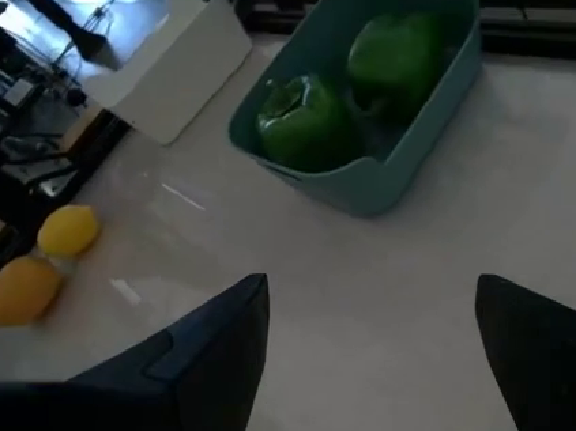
Find the depth of the spot at (74, 42). (Unit: millimetres) Return JSON.
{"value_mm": 3632}

Is the spot at (455, 259) nearer to the point the photo was taken from than the spot at (94, 260)? Return JSON.
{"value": true}

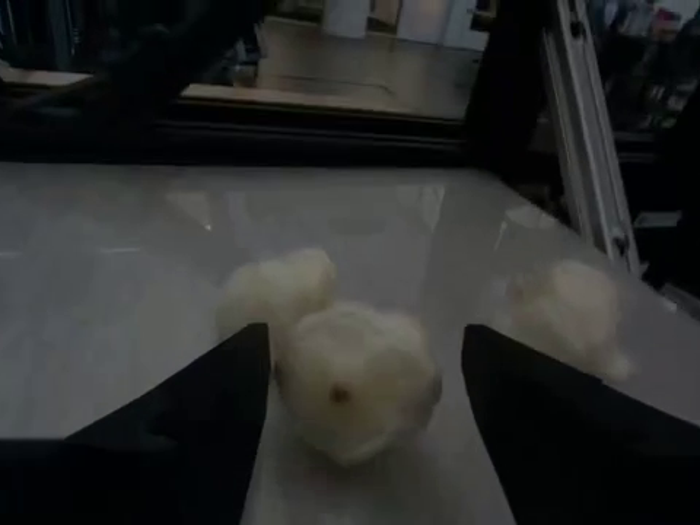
Find the depth of the spot at (194, 393). (Unit: millimetres) Return JSON.
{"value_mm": 69}

Is the spot at (607, 229) nearer to the point the photo was taken from than the spot at (283, 432)? Return JSON.
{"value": false}

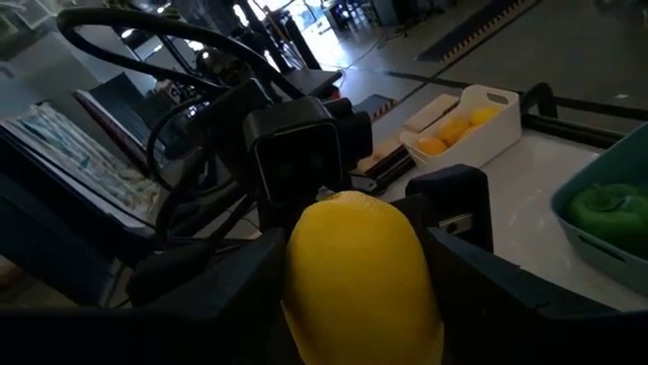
Find the depth of the spot at (64, 278). (Unit: millimetres) Return JSON.
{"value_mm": 2806}

Is the spot at (334, 62) nearer to the point the photo was taken from than the spot at (449, 68)? Return JSON.
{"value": false}

